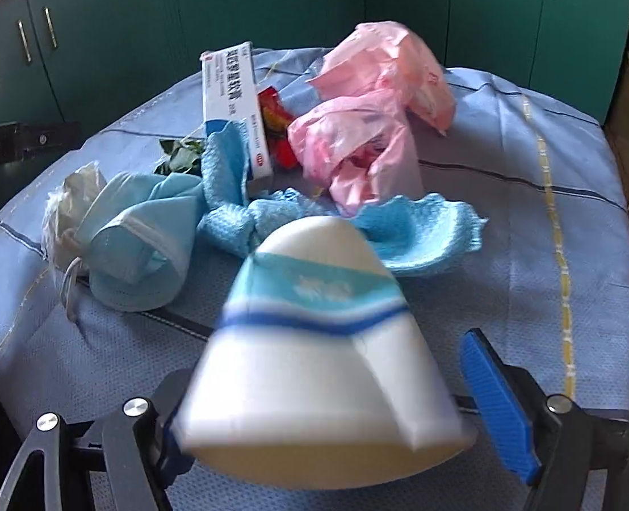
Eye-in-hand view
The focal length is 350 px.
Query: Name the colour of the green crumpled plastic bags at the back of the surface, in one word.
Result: Pink
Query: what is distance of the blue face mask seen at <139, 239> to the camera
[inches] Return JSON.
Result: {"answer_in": 5.6}
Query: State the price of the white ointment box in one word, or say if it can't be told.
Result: Unknown
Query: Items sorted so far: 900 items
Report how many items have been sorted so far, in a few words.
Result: 900 items
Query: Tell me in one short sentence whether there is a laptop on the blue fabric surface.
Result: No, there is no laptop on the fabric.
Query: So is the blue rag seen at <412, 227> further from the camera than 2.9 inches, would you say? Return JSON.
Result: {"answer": true}
